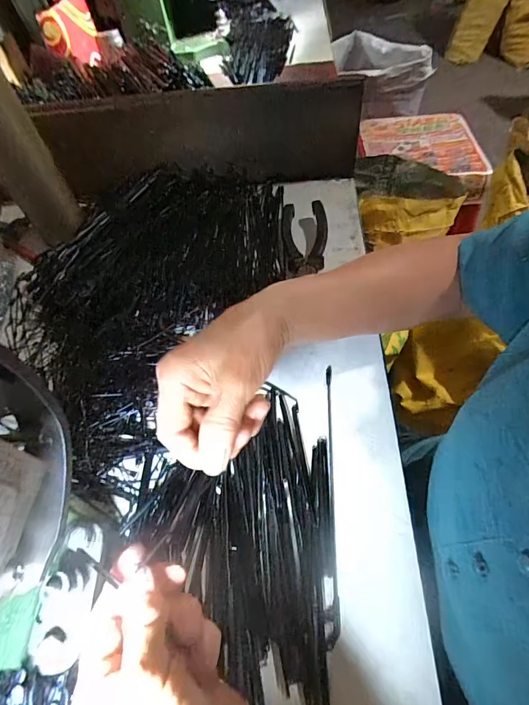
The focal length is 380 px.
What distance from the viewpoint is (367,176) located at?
0.780 metres

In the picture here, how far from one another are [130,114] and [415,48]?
1128 mm

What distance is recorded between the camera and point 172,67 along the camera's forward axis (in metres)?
0.657

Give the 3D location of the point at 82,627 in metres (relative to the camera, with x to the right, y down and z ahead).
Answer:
(-0.109, 0.164, 0.227)

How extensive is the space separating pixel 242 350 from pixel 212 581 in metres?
0.170

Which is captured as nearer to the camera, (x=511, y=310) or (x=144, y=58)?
(x=511, y=310)

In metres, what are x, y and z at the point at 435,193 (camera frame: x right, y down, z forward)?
(0.303, -0.281, 0.672)

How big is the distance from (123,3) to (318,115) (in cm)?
57.6

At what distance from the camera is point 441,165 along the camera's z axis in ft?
3.140

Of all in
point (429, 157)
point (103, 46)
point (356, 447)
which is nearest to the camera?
point (356, 447)

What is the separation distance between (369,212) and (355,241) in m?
0.113

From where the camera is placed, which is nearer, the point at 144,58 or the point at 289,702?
the point at 289,702

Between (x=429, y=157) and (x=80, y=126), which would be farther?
(x=429, y=157)

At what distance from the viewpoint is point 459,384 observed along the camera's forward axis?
80.2cm

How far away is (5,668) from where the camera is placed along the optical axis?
237mm

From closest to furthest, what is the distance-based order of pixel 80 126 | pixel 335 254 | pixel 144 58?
pixel 335 254 < pixel 80 126 < pixel 144 58

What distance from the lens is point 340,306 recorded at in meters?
0.288

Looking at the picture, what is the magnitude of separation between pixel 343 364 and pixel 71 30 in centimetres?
81.1

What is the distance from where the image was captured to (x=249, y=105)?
0.445m

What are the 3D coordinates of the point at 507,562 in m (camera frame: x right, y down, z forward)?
(0.126, 0.109, 0.197)

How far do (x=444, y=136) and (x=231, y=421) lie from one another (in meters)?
1.121

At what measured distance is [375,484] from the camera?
0.302 meters

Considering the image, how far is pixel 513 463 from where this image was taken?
0.687 ft
